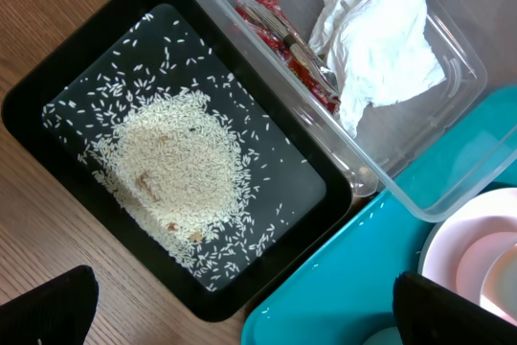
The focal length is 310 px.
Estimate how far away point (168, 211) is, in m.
0.311
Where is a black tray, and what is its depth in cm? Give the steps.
Pixel: (78, 53)
Endpoints: (73, 34), (284, 269)
Span in pixels = sqrt((284 - 73)^2 + (269 - 34)^2) = 316 px
Physical span ≈ 28.7 cm
Distance = focal length * physical span / span in pixels = 310 * 28.7 / 316 = 28.2 cm
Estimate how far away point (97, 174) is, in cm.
30.2
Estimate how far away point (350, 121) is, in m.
0.287
